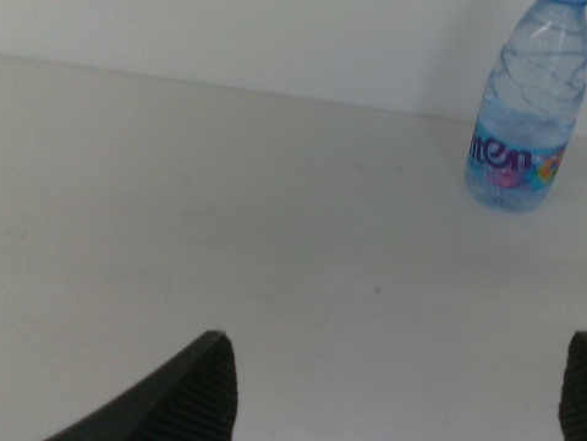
1. The gripper needs to line up with the bottle at x=535, y=90; what side-to-side move does that take? (Unit: meters) Format: JSON Positive means right.
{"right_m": 0.096}
2. How far back from the lens is the bottle at x=535, y=90? (Unit: meters) Format: JSON
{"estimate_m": 0.356}
3. In the gripper's own coordinates, how far up or down is the bottle at x=535, y=90 from its approach axis? (Unit: meters) Format: JSON Use signs: + is up.
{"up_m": 0.026}
